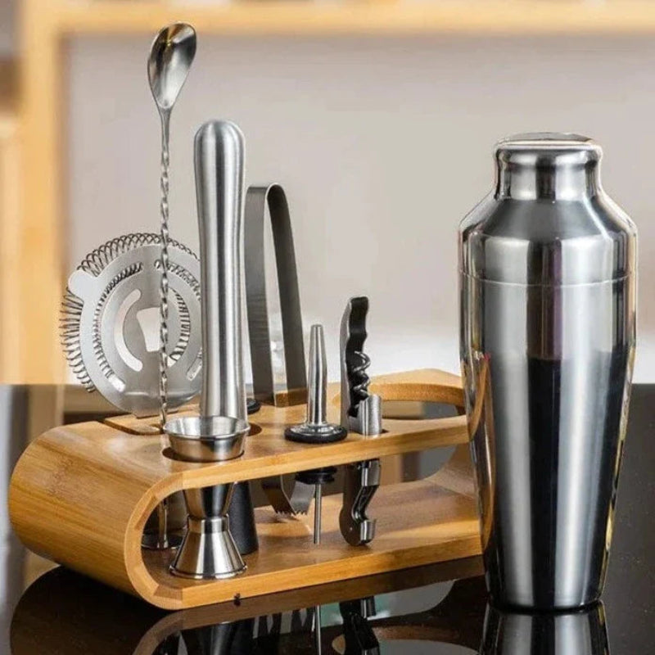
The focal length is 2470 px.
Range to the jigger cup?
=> About 1.3 m from the camera.
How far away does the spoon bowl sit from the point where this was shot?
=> I'd say 1.3 m.
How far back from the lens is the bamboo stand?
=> The depth is 1.3 m.
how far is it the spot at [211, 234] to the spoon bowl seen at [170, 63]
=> About 0.1 m, straight-line.
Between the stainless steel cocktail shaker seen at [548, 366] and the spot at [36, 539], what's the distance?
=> Estimated: 0.3 m.
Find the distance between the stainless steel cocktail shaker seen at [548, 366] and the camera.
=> 1.2 m, roughly.
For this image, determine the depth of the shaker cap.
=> Estimated at 1.2 m.
